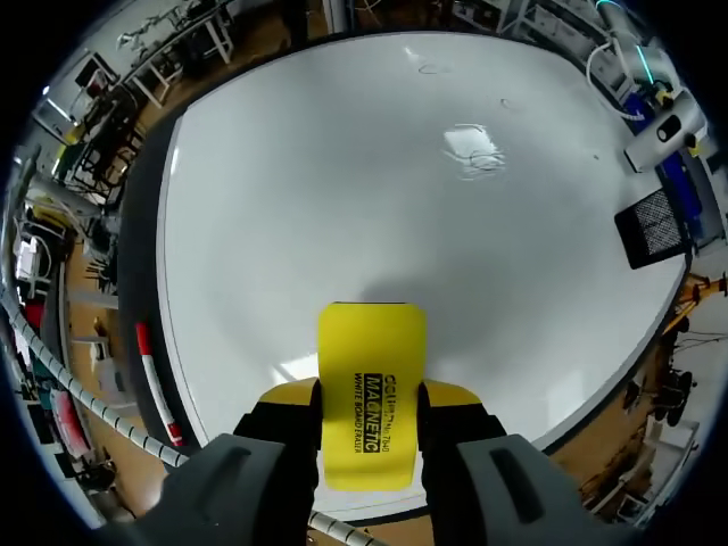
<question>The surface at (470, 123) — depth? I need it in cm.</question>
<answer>19.3 cm</answer>
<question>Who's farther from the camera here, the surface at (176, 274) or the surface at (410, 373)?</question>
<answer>The surface at (176, 274)</answer>
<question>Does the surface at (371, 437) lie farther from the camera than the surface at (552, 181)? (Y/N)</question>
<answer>N</answer>
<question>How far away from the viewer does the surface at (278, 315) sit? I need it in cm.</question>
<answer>17.1 cm</answer>
